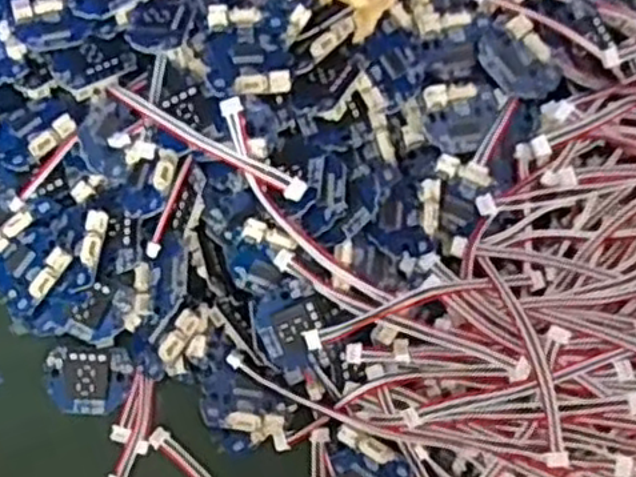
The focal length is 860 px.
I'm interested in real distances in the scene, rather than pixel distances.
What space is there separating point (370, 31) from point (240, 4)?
46 millimetres

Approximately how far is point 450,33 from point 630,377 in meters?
0.126

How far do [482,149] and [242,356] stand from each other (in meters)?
0.104

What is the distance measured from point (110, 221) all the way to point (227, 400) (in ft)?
0.235

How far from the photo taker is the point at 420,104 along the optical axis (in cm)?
29.1

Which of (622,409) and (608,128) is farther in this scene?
(608,128)

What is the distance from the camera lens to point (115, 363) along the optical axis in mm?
281

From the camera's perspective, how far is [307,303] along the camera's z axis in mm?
275

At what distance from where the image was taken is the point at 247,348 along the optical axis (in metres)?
0.281

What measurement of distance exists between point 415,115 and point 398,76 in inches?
0.56

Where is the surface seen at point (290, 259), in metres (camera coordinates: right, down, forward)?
(-0.009, 0.007, 0.279)

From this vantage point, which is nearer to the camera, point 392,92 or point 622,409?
point 622,409

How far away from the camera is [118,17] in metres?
0.303

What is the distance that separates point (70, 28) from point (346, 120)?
10.3cm

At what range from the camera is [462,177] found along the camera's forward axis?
293 millimetres

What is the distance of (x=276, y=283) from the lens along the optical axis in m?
0.278

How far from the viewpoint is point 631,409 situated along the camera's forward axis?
0.263 metres

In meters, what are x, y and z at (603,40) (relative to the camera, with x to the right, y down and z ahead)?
(0.095, -0.067, 0.309)

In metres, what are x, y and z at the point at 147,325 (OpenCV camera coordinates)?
(-0.057, 0.029, 0.281)

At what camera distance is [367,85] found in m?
0.291
